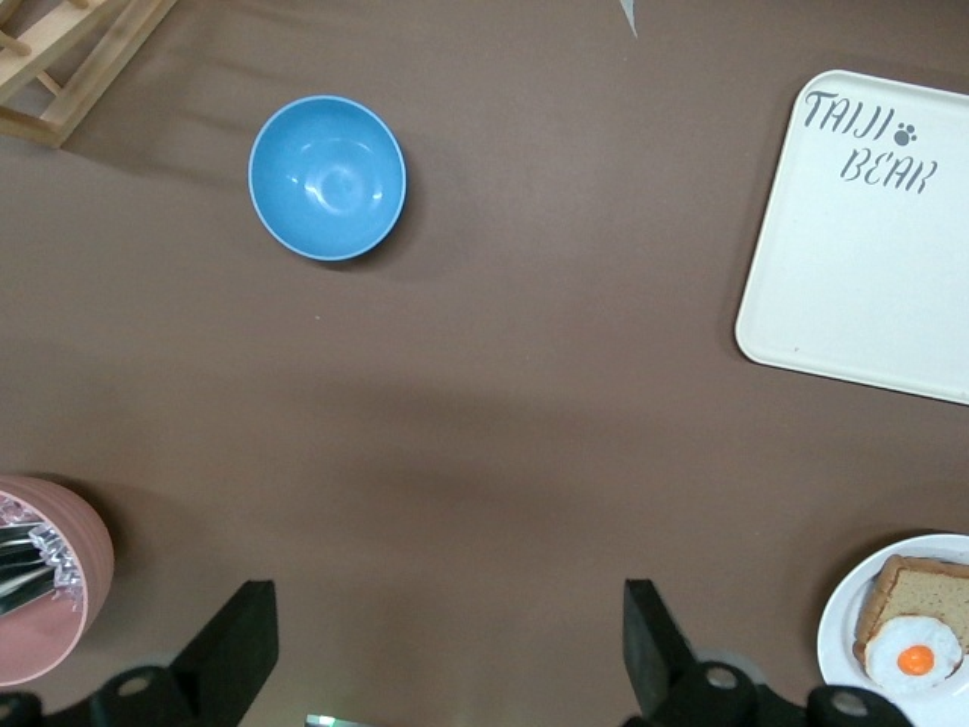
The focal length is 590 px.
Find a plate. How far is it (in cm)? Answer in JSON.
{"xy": [856, 296], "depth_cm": 54.8}
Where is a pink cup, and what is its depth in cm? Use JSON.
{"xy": [41, 632], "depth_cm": 57.4}
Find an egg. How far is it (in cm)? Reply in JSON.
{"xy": [913, 652], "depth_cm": 56.7}
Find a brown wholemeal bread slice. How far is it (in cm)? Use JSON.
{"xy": [913, 586], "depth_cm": 55.1}
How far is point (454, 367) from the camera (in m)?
0.57
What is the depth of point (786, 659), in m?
0.61
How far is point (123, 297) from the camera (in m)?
0.57
